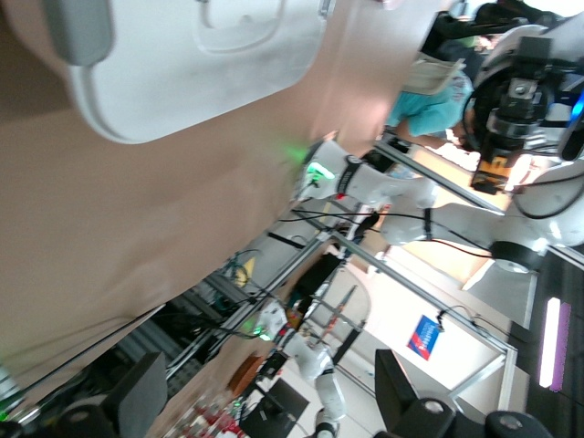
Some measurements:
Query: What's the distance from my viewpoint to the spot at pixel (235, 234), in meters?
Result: I'd estimate 0.999 m.
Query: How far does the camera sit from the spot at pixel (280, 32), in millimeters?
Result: Maybe 398 mm.
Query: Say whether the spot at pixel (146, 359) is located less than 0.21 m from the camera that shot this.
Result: Yep.
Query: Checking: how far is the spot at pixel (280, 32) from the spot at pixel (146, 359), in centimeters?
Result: That's roughly 37.6 cm.
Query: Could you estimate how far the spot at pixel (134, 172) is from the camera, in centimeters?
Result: Somewhere near 54.7 cm.
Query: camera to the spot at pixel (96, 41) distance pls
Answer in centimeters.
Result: Its depth is about 23.5 cm.
